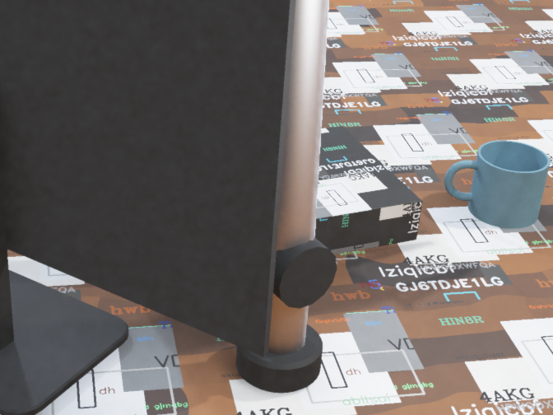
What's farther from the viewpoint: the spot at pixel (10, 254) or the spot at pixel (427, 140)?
the spot at pixel (427, 140)
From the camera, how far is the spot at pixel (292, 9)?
69.4 centimeters
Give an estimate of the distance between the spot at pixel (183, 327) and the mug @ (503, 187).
43.6 centimeters
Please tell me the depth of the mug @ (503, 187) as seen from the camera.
124.1 centimeters
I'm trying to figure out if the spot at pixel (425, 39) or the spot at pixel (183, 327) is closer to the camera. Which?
the spot at pixel (183, 327)
